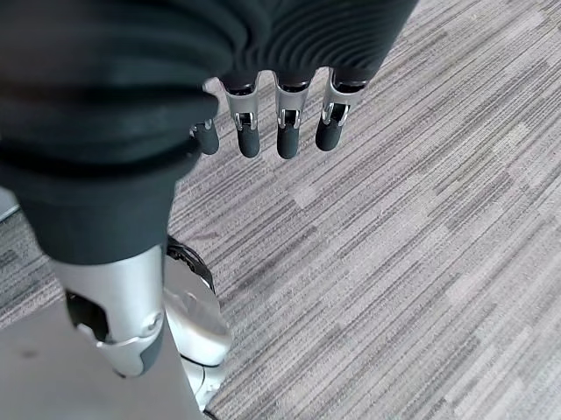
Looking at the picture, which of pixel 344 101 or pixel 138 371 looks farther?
pixel 344 101

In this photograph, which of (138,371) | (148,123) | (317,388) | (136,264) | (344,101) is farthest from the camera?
(317,388)

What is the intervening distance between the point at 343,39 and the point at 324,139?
4.57 inches

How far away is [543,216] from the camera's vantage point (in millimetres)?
591

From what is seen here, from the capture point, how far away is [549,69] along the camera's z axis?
643mm

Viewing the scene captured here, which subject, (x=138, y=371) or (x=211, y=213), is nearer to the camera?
(x=138, y=371)

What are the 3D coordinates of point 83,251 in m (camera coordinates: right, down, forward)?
(-0.040, 0.006, 0.060)

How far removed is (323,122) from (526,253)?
2.173 ft

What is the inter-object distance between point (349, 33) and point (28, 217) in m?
0.08

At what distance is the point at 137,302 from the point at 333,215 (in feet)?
1.62

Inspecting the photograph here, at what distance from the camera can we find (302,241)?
52.5cm

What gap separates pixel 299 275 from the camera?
1.694 ft

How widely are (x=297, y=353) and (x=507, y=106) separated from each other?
2.291 ft

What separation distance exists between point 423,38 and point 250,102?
0.69m

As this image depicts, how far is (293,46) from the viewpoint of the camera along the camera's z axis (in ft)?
0.23

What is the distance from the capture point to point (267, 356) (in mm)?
492

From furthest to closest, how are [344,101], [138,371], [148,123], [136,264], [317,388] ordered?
[317,388] → [344,101] → [138,371] → [136,264] → [148,123]

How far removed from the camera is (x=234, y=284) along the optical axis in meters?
0.50

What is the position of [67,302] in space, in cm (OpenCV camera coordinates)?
(-5.3, 2.2, 7.5)

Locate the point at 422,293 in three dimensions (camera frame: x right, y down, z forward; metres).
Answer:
(0.300, 0.139, 0.540)

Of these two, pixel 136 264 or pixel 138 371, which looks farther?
pixel 138 371

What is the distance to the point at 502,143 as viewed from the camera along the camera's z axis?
60.2 centimetres

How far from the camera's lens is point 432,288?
0.54 meters
